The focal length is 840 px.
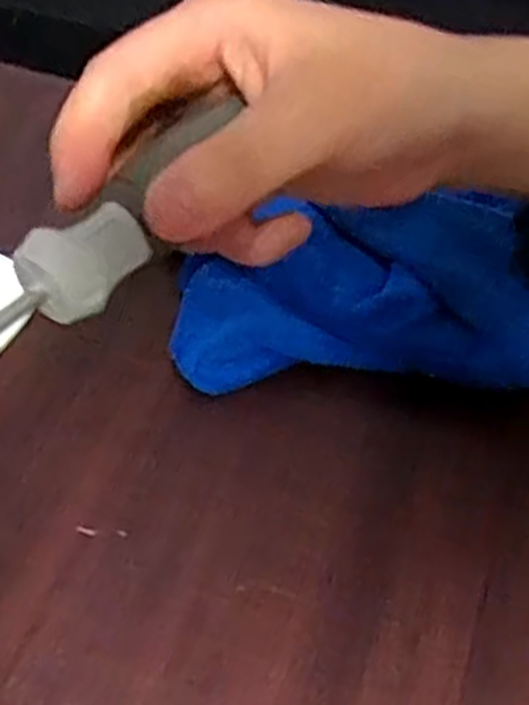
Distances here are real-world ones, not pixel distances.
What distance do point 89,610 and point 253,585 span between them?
0.066m

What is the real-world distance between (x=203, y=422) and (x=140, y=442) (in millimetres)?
31

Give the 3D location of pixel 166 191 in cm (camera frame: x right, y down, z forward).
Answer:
(-2.3, -3.9, 20.6)

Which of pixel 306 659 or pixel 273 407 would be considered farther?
pixel 273 407

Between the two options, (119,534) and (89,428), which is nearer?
(119,534)

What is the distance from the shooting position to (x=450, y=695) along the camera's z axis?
32.1 cm

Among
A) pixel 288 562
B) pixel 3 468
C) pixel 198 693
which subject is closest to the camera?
pixel 198 693

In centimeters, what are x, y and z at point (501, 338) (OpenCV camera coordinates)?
(11.6, -0.7, 39.9)

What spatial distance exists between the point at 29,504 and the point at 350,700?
164 millimetres

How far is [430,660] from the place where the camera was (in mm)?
331

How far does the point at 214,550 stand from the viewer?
14.12 inches

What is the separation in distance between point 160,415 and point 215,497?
56mm

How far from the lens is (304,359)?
1.360 ft

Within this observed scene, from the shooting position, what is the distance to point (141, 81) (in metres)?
0.223

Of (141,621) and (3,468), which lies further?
(3,468)

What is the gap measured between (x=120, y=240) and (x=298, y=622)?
19.3cm

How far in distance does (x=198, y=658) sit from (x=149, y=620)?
0.026 m

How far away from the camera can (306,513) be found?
1.226 feet

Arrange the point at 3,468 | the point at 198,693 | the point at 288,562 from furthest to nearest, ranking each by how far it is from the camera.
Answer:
the point at 3,468 → the point at 288,562 → the point at 198,693

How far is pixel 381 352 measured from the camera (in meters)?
0.409

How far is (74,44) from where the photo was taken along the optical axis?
1.574 m

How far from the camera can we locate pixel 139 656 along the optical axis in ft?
1.085

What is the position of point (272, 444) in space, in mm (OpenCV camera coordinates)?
(4, 43, 393)
